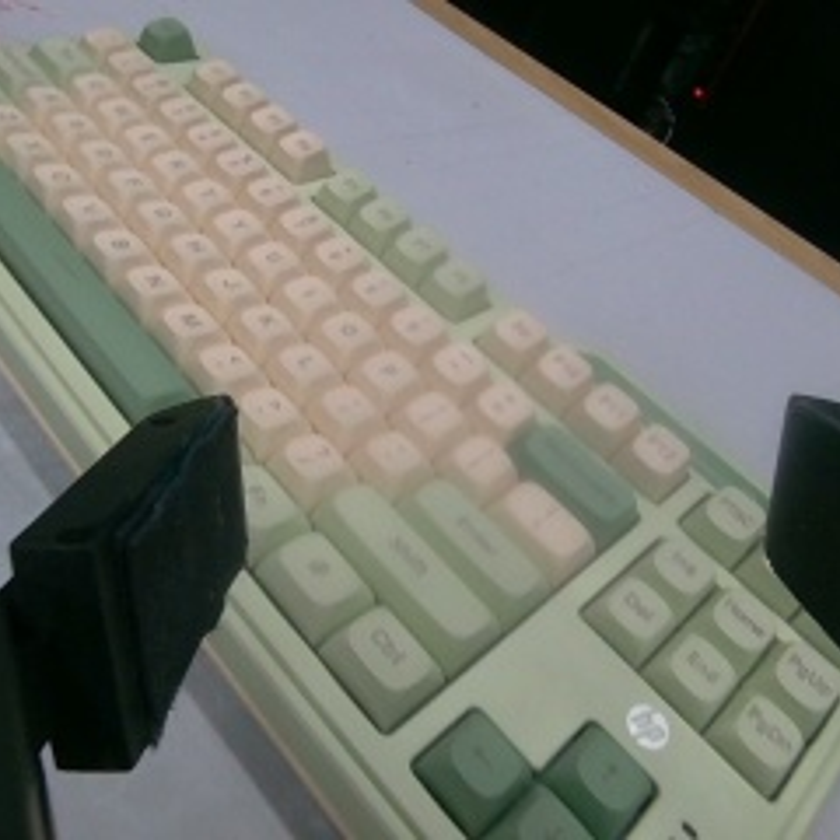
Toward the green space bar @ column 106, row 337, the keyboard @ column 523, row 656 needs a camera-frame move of 4 inches to the left, 3 inches up and 1 inch forward.
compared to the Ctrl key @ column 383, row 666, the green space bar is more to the left in this shot.
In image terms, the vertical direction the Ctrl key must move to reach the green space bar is up.
